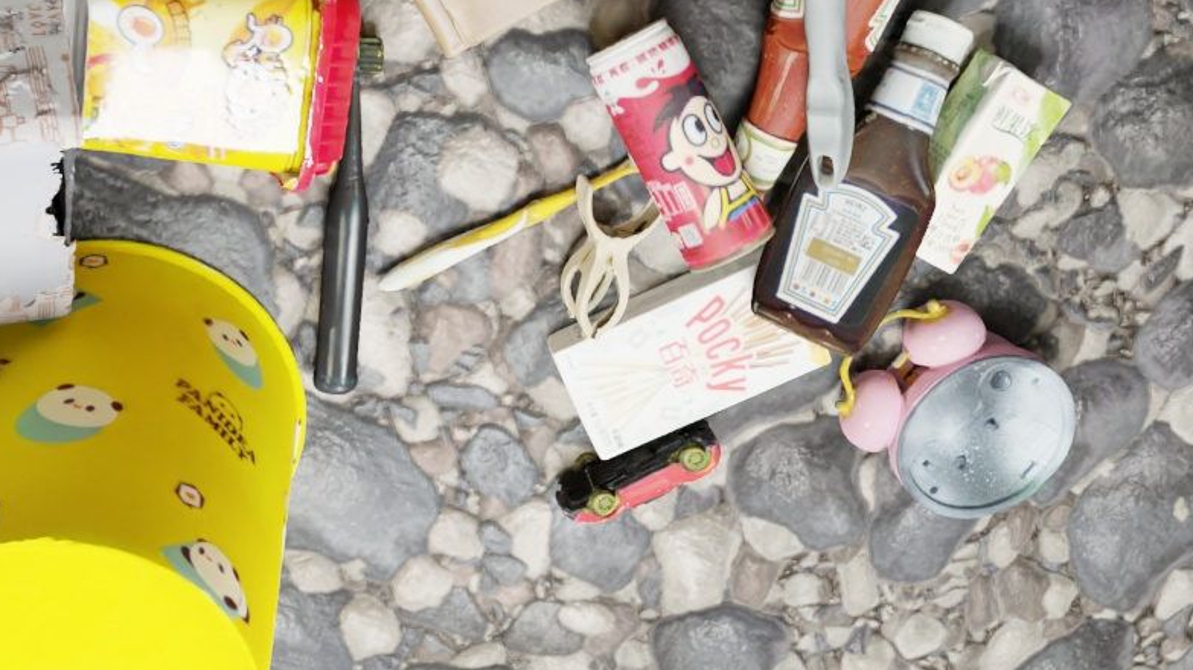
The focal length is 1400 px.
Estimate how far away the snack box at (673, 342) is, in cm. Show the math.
Edge pixels: (596, 453), (829, 354)
Actual span ≈ 15.5 cm
Span in pixels = √((829 - 596)² + (453 - 354)²) = 253 px
Depth = focal length · actual span / span in pixels = 1400 · 15.5 / 253 = 85.8 cm
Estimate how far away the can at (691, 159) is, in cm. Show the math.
Edge pixels: (623, 38), (736, 257)
Actual span ≈ 13.5 cm
Span in pixels = √((736 - 623)² + (257 - 38)²) = 246 px
Depth = focal length · actual span / span in pixels = 1400 · 13.5 / 246 = 76.8 cm
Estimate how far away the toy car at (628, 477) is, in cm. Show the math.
Edge pixels: (555, 500), (720, 445)
Actual span ≈ 10.8 cm
Span in pixels = √((720 - 555)² + (500 - 445)²) = 174 px
Depth = focal length · actual span / span in pixels = 1400 · 10.8 / 174 = 86.9 cm
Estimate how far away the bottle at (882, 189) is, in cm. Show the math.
Edge pixels: (935, 13), (797, 334)
Actual span ≈ 19.8 cm
Span in pixels = √((935 - 797)² + (334 - 13)²) = 349 px
Depth = focal length · actual span / span in pixels = 1400 · 19.8 / 349 = 79.4 cm
